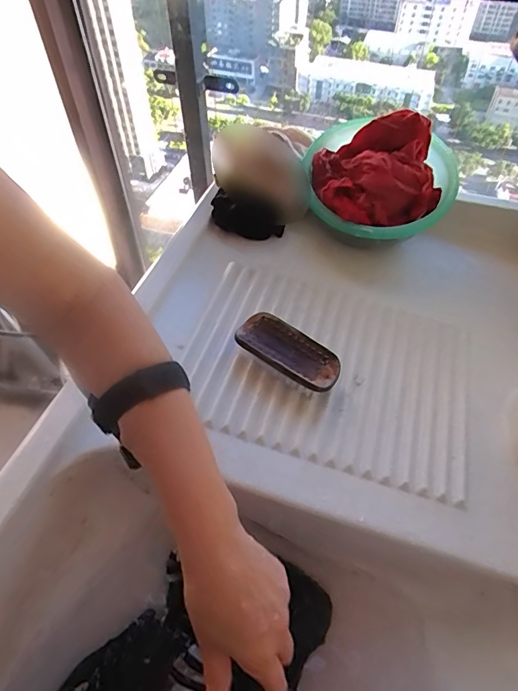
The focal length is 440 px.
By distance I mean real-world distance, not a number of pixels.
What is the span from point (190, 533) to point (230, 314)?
0.370 m

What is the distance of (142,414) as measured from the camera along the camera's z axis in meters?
0.315

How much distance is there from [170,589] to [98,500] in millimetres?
121

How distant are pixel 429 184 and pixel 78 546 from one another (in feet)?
2.082

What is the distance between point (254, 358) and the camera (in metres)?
0.515

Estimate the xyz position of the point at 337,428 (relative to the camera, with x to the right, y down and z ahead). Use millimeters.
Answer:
(84, 89, 473)

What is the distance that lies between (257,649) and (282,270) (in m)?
0.454

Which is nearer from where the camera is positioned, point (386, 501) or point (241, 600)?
point (241, 600)

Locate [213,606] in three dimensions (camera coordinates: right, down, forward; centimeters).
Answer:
(-3.0, 17.2, 29.3)

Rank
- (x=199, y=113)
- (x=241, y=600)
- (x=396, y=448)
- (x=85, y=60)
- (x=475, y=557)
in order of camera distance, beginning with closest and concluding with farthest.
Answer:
1. (x=241, y=600)
2. (x=475, y=557)
3. (x=396, y=448)
4. (x=85, y=60)
5. (x=199, y=113)

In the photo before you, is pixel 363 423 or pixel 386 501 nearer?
pixel 386 501

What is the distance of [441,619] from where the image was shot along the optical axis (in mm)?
443

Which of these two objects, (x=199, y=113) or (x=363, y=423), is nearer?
(x=363, y=423)

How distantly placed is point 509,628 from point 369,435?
220 millimetres

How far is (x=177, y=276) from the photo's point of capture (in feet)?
2.211

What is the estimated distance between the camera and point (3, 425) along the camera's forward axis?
1.356 metres

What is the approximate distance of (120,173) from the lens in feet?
3.159

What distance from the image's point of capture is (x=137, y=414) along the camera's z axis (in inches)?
12.40

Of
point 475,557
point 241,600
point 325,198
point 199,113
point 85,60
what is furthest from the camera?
point 199,113

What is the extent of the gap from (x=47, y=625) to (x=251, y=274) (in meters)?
0.462

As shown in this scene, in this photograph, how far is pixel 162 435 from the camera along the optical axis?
316 millimetres

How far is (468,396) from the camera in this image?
513 millimetres

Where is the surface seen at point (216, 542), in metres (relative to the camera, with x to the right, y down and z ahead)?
(-0.029, 0.133, 0.301)
